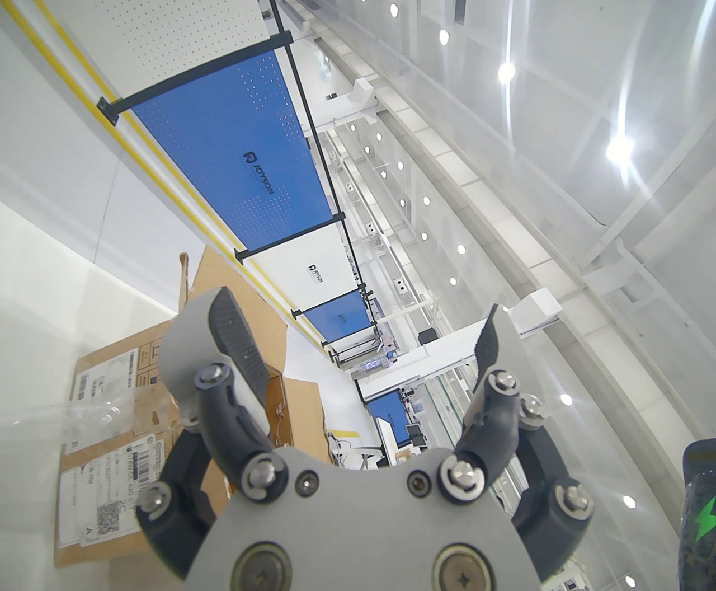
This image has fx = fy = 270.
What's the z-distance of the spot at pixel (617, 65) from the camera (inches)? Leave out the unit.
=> 109.0
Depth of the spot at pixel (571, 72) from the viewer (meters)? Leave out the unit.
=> 3.317
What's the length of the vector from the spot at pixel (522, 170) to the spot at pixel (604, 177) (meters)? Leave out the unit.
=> 1.466
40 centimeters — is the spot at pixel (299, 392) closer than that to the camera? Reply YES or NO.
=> NO
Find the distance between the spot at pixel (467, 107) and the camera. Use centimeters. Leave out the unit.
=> 534.0
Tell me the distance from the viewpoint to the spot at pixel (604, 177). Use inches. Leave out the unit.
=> 141.1
